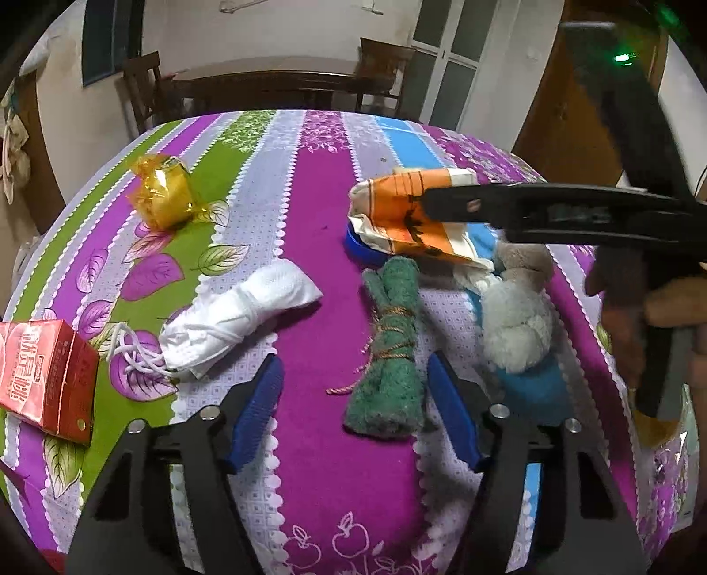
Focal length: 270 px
**What's the distance from my viewpoint to the spot at pixel <474, 436>?**
66 millimeters.

**Depth to the spot at pixel <168, 252>, please.**
149 millimeters.

**Which one is farther, camera-wise: the spot at pixel <330, 423> or the spot at pixel <159, 181>?**
The spot at pixel <159, 181>.

**I'm trying to figure out if the spot at pixel <523, 394> or the spot at pixel <542, 107> is closer to the camera. Which?**
The spot at pixel <523, 394>.

**Is the camera more than 400 millimeters away from the spot at pixel <359, 157>?**
No.

**I'm wondering how far the spot at pixel <523, 394> is from the spot at pixel <542, 107>.**
2217 millimeters.

**Find the real distance, not the image one, between the spot at pixel <330, 423> and the spot at pixel <359, 157>.**
263 millimeters.

